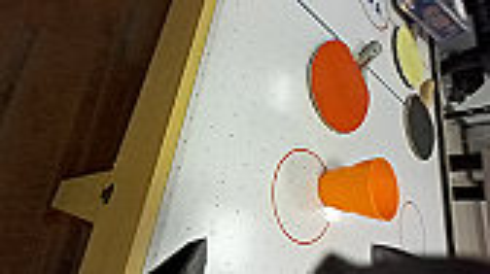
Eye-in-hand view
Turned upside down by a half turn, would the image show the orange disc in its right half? no
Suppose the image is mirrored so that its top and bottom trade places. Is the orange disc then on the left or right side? right
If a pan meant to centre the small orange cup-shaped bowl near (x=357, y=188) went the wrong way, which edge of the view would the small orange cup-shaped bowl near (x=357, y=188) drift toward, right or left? right
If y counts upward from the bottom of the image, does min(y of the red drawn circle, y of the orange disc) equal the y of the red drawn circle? yes
